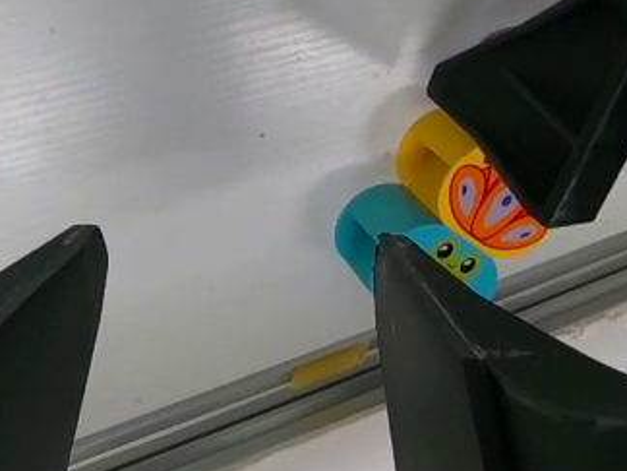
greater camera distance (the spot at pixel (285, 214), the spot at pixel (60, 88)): spot at pixel (285, 214)
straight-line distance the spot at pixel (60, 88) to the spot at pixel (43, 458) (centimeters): 14.2
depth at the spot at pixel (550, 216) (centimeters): 20.6
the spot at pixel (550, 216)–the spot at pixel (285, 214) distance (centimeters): 10.9
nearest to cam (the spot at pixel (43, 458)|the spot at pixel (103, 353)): spot at pixel (43, 458)
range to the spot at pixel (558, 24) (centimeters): 21.3
